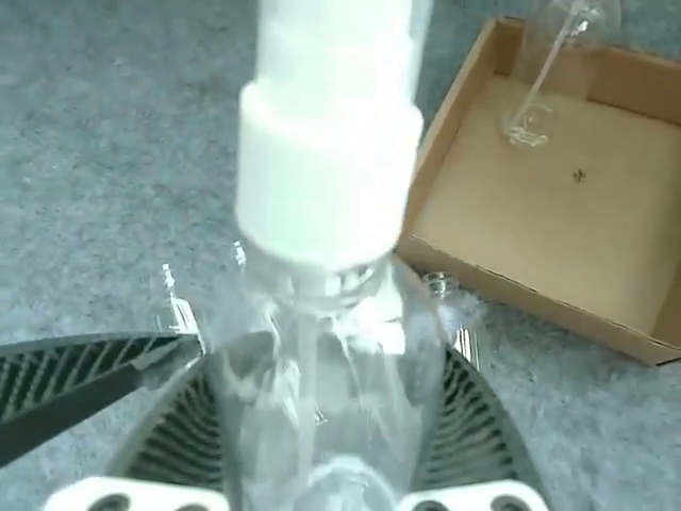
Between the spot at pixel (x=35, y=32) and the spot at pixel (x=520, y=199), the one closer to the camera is the spot at pixel (x=520, y=199).
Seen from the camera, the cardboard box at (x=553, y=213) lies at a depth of 275 millimetres.
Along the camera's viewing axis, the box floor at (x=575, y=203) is 276 millimetres out.
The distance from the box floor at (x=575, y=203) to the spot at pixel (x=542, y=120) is 60 millimetres.
